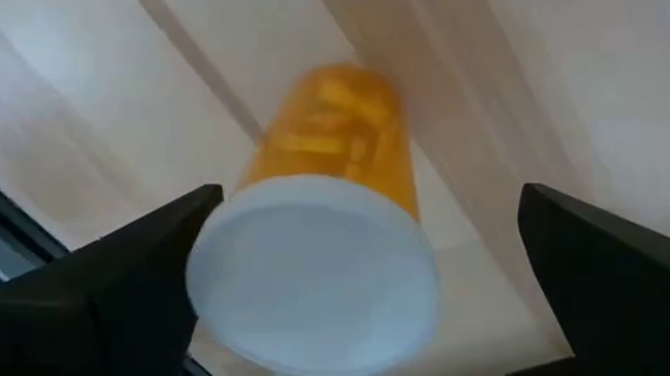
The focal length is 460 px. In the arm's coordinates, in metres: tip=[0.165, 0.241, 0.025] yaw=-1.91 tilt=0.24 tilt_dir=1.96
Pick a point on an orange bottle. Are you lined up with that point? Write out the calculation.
Orange bottle: at (325, 228)
Spot straight below the gripper: (375, 203)
Gap right in the picture: about -0.007 m
Gap up in the picture: about 0.016 m (measured in the arm's xy plane; from this camera angle, the point appears below the landing spot)
Picture right, in the arm's axes = (cos(yaw), sin(yaw)) = (cos(-1.91), sin(-1.91)) = (-0.333, -0.943)
Picture up, in the arm's axes = (-sin(yaw), cos(yaw)) = (0.943, -0.333)
Move = gap right * picture right + gap up * picture up = -0.007 * (-0.333, -0.943) + 0.016 * (0.943, -0.333) = (0.017, 0.001) m
New position = tip + move = (0.165, 0.241) + (0.017, 0.001) = (0.182, 0.242) m
Length of the move = sqrt(0.017^2 + 0.001^2) = 0.017 m
Lined up (within 0.02 m)? 0.017 < 0.02, so yes
